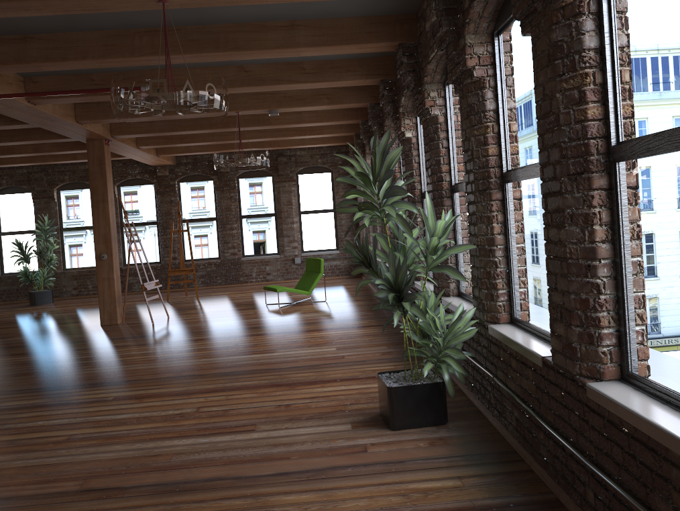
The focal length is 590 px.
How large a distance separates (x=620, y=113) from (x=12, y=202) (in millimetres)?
15258

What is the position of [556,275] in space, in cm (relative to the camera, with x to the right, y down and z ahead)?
(106, 10, 291)

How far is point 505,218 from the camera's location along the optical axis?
4074 millimetres

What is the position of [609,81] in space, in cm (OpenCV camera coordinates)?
(118, -76, 256)

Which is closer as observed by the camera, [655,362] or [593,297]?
[655,362]

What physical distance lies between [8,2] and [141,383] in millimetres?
3625

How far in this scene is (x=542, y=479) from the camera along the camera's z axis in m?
3.29

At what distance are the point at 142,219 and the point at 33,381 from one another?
883 cm

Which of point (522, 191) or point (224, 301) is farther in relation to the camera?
point (224, 301)

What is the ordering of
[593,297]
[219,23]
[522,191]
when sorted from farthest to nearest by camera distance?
[219,23]
[522,191]
[593,297]

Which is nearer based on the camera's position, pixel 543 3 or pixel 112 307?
pixel 543 3

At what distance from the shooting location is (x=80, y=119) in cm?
830

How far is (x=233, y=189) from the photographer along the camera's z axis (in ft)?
48.2

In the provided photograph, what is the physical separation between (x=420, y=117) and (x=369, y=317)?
12.4 feet

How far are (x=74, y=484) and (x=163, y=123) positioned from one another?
8.42ft

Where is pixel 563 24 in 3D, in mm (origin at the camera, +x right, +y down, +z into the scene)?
(1019, -1051, 2659)

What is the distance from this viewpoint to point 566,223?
2.76 m

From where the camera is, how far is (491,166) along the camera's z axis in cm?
407

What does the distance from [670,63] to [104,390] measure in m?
5.45

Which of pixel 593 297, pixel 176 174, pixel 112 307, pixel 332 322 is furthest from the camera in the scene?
pixel 176 174

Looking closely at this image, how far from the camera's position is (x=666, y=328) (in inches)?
91.8

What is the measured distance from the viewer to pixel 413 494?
10.6 feet

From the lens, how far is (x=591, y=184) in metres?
2.63
